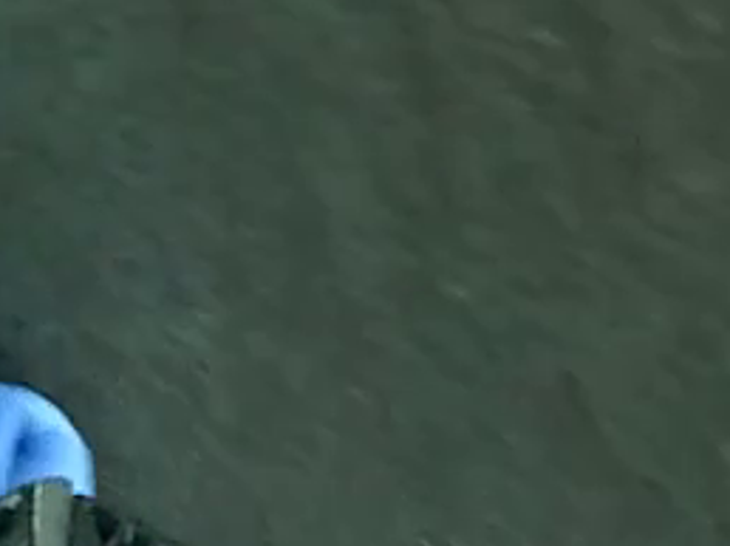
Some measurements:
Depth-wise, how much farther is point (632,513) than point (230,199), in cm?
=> roughly 2.8 centimetres
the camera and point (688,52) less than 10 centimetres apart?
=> no
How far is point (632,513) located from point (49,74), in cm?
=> roughly 10.8 centimetres
